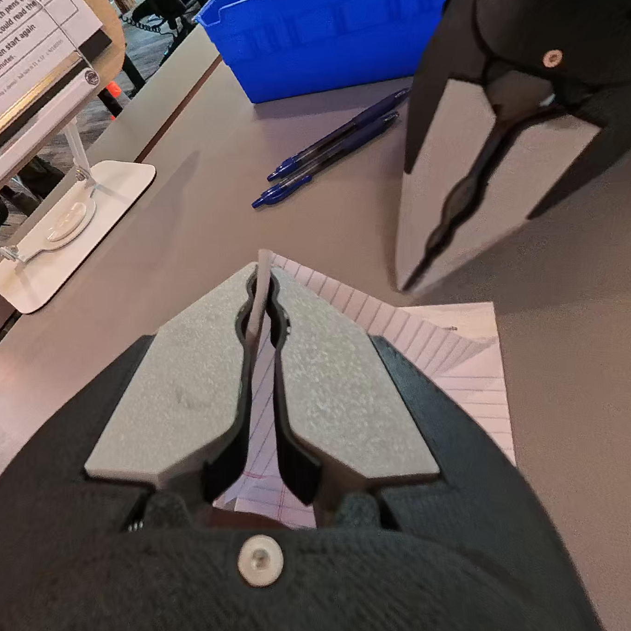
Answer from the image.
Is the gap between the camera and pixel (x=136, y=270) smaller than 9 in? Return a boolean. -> False
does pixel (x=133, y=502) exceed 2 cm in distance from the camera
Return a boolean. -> True
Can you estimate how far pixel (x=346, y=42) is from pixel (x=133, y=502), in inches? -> 15.4 in.
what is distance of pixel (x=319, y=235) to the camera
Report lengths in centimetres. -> 28.2 cm.
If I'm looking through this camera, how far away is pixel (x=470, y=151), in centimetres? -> 17.3 cm.
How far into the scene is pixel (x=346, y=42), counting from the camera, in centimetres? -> 32.9 cm.
